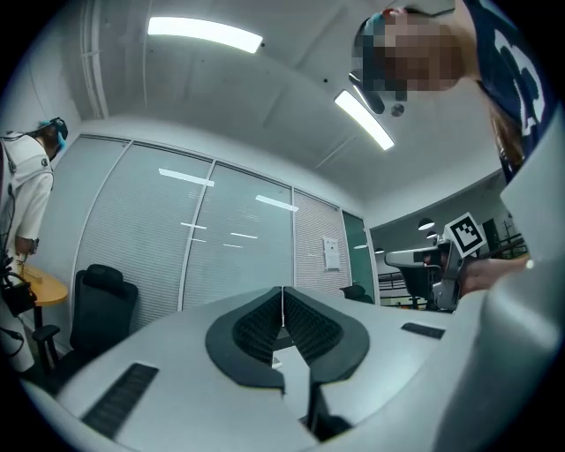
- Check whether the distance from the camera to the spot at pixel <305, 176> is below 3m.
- yes
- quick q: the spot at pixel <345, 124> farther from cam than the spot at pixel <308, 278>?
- yes
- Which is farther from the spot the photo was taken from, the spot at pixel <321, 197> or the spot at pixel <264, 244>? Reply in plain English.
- That would be the spot at pixel <321, 197>.
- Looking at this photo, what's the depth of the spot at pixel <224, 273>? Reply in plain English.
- Depth: 1.09m.
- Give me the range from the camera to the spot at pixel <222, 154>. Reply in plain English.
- Roughly 1.47m.
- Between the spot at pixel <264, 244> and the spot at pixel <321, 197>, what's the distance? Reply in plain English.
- Just about 1.32m.
